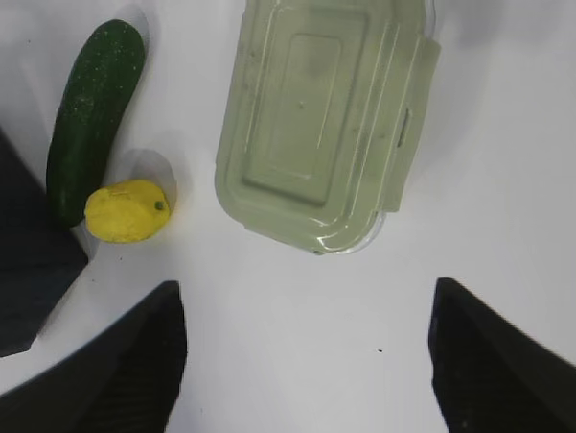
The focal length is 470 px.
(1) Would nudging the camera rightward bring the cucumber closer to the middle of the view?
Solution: no
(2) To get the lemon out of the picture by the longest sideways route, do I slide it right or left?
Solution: right
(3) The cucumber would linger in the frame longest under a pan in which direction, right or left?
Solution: left
